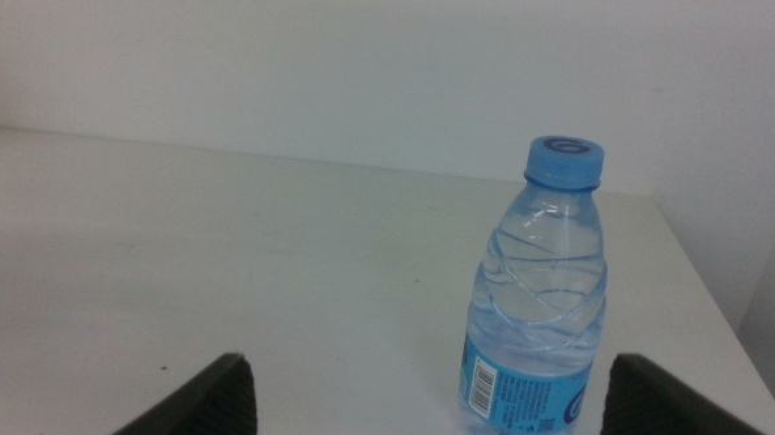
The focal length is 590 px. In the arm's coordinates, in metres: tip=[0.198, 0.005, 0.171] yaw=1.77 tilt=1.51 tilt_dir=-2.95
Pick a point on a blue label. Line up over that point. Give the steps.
Blue label: pixel (528, 404)
Spot straight below the gripper: below the picture
Error right in the picture ≈ 0.057 m
Error up in the picture ≈ 0.128 m
Picture right, in the arm's axes = (cos(yaw), sin(yaw)) = (cos(1.77), sin(1.77)) = (-0.198, 0.980)
Picture up, in the arm's axes = (-sin(yaw), cos(yaw)) = (-0.980, -0.198)
Move = error right × picture right + error up × picture up = 0.057 × (-0.198, 0.980) + 0.128 × (-0.980, -0.198) = (-0.137, 0.031) m
Goal = tip + move = (0.198, 0.005) + (-0.137, 0.031) = (0.061, 0.036) m
Distance to move = √((-0.137)² + 0.031²) = 0.140 m
Lined up before the move (within 0.02 m)? 0.140 ≥ 0.02, so no
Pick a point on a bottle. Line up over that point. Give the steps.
Bottle: pixel (537, 306)
Spot straight below the gripper: below the picture
Error right in the picture ≈ 0.056 m
Error up in the picture ≈ 0.131 m
Picture right, in the arm's axes = (cos(yaw), sin(yaw)) = (cos(1.77), sin(1.77)) = (-0.198, 0.980)
Picture up, in the arm's axes = (-sin(yaw), cos(yaw)) = (-0.980, -0.198)
Move = error right × picture right + error up × picture up = 0.056 × (-0.198, 0.980) + 0.131 × (-0.980, -0.198) = (-0.139, 0.029) m
Goal = tip + move = (0.198, 0.005) + (-0.139, 0.029) = (0.059, 0.034) m
Distance to move = √((-0.139)² + 0.029²) = 0.142 m
Lined up before the move (within 0.02 m)? 0.142 ≥ 0.02, so no
